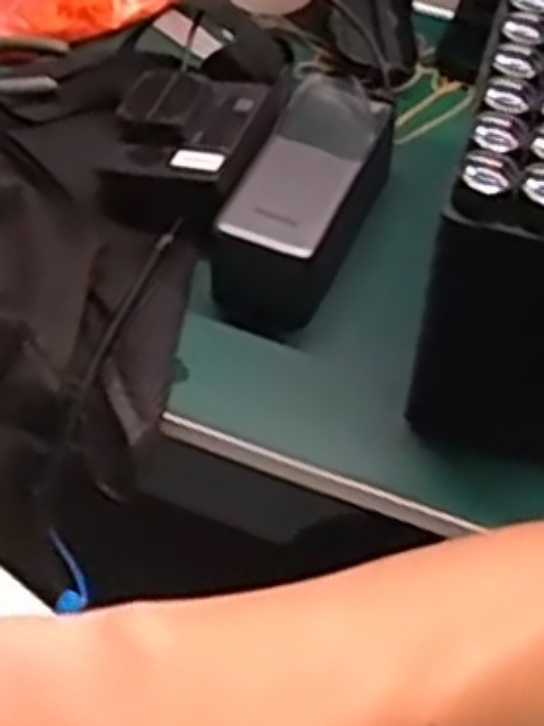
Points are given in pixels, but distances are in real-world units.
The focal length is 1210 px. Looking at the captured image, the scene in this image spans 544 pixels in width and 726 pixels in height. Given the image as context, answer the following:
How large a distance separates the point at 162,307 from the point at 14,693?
0.336 metres

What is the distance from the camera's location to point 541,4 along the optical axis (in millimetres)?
508

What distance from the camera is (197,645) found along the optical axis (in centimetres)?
28.8

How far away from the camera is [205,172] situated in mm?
590

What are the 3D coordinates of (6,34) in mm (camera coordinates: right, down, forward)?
(-157, -195, 703)

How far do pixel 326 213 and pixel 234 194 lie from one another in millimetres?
45

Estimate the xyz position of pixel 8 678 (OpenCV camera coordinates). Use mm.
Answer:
(-56, 66, 266)

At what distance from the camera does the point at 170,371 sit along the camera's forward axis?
56.8 cm

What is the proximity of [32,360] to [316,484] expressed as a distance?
0.142m

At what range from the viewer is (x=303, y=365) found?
57.9 centimetres

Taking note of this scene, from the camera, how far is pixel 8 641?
10.69 inches

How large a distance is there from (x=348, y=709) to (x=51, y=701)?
0.077 m

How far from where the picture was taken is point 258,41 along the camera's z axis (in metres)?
0.668

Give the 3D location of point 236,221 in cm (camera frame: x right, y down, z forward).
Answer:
(-1.6, -6.7, 56.4)

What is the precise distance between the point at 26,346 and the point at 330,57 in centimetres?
25.8

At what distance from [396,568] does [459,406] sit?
194 mm

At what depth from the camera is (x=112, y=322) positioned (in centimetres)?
57.8

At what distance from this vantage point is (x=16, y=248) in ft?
1.899
